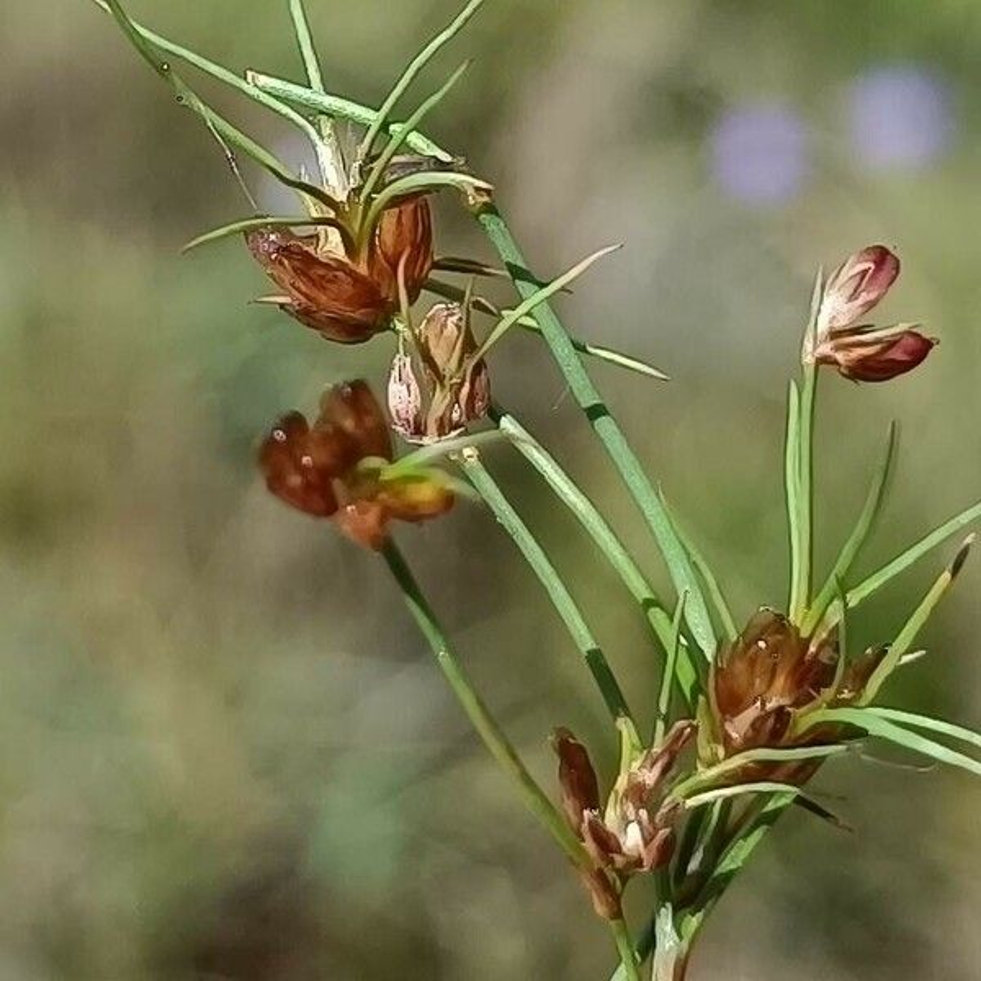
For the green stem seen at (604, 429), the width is 1 millimetre.
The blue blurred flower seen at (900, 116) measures 15 millimetres across.
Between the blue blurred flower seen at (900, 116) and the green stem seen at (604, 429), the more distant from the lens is the blue blurred flower.
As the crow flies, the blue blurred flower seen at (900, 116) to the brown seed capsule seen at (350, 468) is 255 millimetres.
